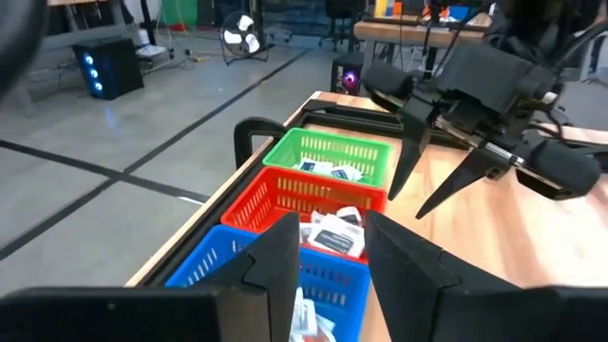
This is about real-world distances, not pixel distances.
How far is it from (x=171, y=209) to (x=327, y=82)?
2422 mm

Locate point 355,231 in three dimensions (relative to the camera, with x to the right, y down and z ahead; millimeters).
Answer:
(53, 60, 325)

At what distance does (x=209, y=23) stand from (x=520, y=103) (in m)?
5.666

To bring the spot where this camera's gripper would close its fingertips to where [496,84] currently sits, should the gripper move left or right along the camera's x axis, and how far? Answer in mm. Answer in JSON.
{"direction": "right", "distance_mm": 111}

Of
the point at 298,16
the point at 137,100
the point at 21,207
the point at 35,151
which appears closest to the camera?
the point at 21,207

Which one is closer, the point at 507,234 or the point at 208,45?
the point at 507,234

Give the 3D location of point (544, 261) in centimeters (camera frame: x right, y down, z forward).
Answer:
(26.8, 9.8, 34.1)

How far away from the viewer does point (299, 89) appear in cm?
329.5

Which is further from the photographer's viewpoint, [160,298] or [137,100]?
[137,100]

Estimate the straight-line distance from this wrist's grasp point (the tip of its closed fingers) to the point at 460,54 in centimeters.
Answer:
16.4

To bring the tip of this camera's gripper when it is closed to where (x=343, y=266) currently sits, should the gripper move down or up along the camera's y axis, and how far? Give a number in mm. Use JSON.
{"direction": "down", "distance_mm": 61}

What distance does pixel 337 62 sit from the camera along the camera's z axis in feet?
7.897

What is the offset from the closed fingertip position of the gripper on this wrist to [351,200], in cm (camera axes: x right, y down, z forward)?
(4.5, 1.3, 25.9)

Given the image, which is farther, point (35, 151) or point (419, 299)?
point (35, 151)

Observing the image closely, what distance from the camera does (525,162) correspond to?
0.224 metres

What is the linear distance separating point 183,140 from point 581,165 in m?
2.422

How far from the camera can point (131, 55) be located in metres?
3.084

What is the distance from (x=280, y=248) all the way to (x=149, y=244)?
161.4 centimetres

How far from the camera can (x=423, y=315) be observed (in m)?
0.066

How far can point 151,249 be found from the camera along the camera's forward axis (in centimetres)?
144.8

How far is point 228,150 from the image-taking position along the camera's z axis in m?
2.229

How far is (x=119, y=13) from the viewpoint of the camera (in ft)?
10.214

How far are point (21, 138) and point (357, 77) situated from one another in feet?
8.485

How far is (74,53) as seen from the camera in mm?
2839

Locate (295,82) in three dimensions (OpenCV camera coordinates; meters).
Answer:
(-0.113, -1.044, 3.500)

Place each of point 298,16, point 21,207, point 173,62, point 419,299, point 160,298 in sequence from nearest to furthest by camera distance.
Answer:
point 160,298 < point 419,299 < point 21,207 < point 173,62 < point 298,16

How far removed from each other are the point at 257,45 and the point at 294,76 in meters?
0.922
